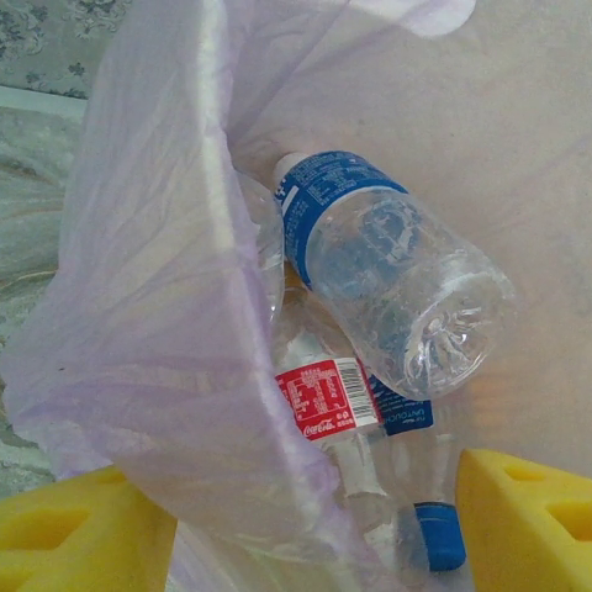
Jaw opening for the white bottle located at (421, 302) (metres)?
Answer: 0.054 m
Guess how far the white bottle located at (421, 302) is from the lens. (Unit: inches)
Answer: 6.4 in
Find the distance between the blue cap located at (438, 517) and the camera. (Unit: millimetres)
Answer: 246 mm
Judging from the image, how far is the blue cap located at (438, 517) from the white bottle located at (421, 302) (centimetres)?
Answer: 14.1 cm
